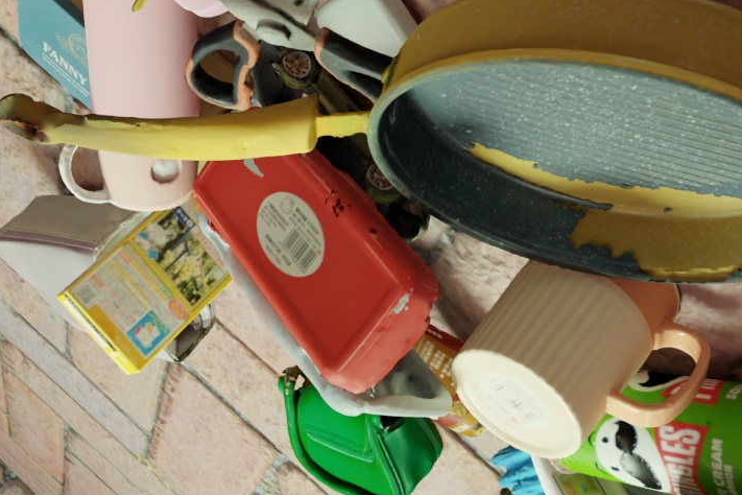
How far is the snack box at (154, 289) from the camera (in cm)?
78.6
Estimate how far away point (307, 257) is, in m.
0.50
